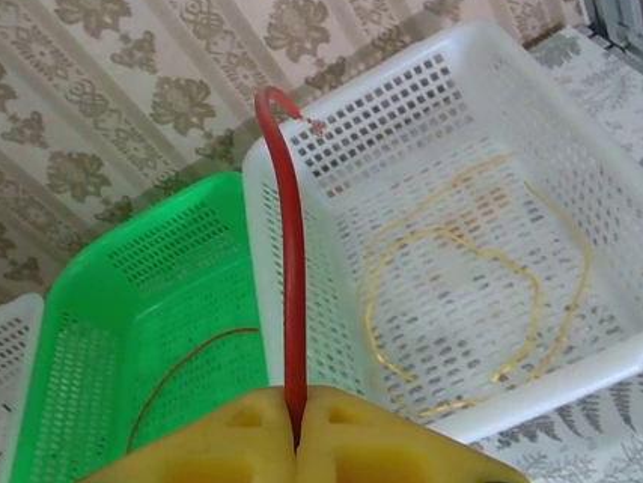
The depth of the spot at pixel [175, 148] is 62.2 centimeters.
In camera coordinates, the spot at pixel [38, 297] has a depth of 61.0 centimeters.
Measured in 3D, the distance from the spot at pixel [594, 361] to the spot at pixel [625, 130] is 28.0 centimeters.
